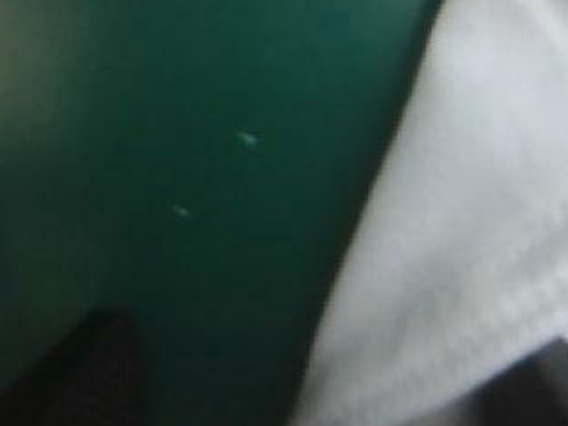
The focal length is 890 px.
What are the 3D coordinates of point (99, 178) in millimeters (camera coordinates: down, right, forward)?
(-4, -23, 110)

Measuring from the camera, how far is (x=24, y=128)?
0.107 meters

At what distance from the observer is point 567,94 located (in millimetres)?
100

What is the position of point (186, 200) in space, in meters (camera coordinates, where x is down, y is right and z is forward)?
(-0.002, -0.012, 0.111)

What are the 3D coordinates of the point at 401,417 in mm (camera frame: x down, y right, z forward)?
(26, 15, 114)

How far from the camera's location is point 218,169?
11.0cm

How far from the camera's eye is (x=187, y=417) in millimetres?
124

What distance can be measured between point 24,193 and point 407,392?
2.09 inches

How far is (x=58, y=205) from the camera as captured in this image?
11.1cm

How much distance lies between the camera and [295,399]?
0.407 ft

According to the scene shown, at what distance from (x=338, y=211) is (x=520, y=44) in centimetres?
3.1

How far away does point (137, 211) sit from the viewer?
112 millimetres

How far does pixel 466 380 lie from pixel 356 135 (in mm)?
33

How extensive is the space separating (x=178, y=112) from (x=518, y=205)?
0.042m

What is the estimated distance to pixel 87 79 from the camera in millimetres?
104

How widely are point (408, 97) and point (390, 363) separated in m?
0.034

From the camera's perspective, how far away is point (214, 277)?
11.6cm

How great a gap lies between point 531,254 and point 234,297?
0.038 m
